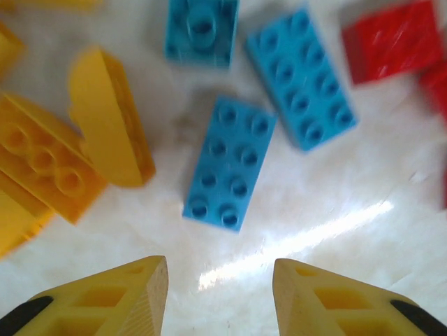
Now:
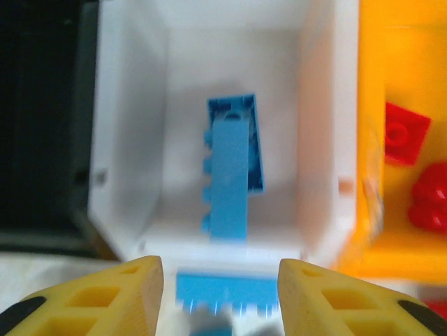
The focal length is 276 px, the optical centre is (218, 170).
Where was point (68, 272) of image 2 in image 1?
out of view
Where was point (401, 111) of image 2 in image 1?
out of view
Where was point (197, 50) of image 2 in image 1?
out of view
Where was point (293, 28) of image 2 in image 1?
out of view
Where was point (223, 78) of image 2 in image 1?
out of view
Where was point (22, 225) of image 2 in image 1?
out of view
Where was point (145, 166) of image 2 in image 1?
out of view
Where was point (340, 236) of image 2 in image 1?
out of view
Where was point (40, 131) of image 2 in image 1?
out of view
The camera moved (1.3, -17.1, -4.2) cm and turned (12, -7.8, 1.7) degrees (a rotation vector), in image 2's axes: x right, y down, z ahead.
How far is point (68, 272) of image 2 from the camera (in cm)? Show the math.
Match in image 1: out of view, so can't triangulate
Estimated depth ≈ 21.1 cm
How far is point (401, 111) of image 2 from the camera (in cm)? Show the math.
Match in image 1: out of view, so can't triangulate
Estimated depth ≈ 16.6 cm
